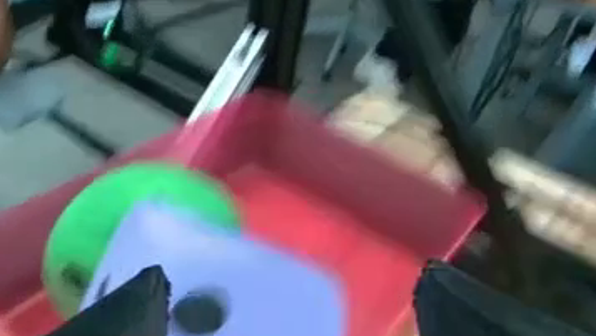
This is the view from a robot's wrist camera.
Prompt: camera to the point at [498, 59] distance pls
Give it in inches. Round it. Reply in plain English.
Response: The point at [498, 59] appears at a camera distance of 56 in.

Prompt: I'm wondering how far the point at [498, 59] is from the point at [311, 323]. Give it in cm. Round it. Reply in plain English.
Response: The 3D distance between the point at [311, 323] and the point at [498, 59] comes to 137 cm.

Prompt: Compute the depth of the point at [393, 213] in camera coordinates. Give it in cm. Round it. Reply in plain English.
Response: The distance from the camera to the point at [393, 213] is 37 cm.

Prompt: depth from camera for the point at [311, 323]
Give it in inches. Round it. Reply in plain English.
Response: In this image, the depth of the point at [311, 323] is roughly 7 in.

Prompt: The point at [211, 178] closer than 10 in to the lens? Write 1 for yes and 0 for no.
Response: 0

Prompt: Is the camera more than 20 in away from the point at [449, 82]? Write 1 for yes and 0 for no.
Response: 0

